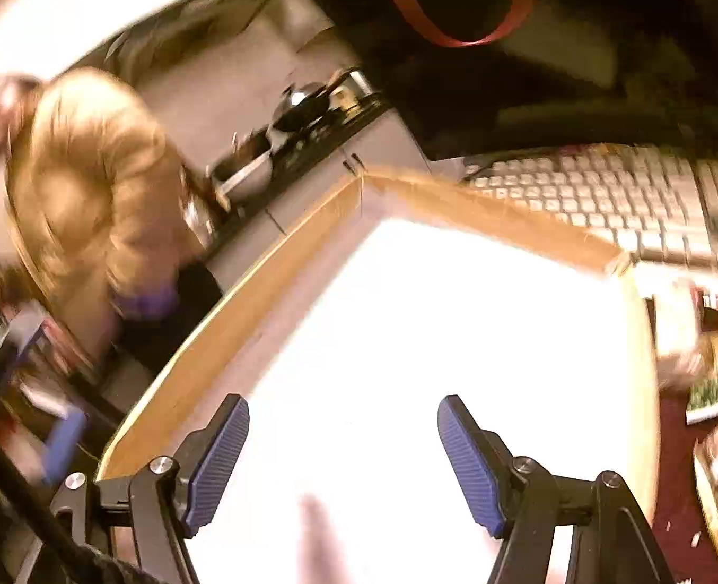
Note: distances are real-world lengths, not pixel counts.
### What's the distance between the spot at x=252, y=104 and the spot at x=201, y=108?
228 mm.

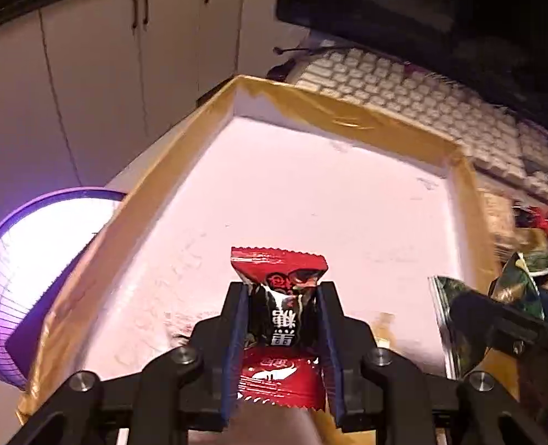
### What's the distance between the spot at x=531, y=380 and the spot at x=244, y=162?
238 mm.

